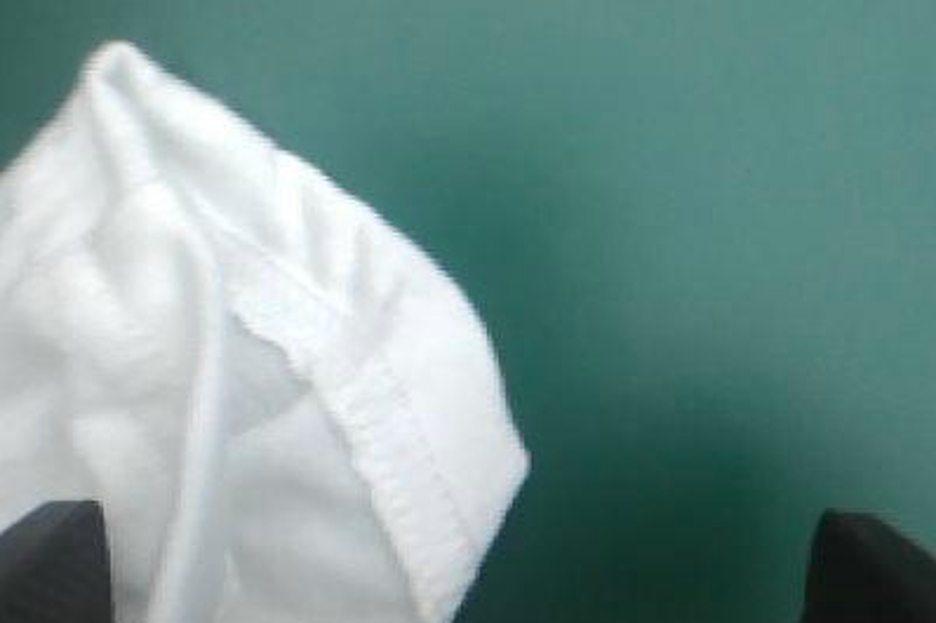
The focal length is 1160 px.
### what in-plane offset gets the end effector aligned with the fabric at (163, 327) in the wrist cam view
Use inches.
1.3 inches left / 0.8 inches up

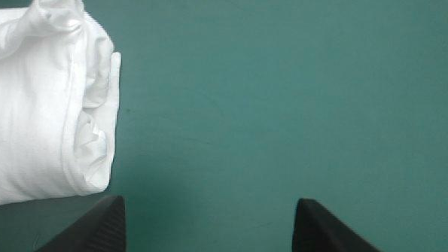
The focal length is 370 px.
### what in-plane offset gets the end effector aligned with the fabric at (28, 49) in the wrist cam view
Use inches.
4.8 inches left / 1.3 inches up

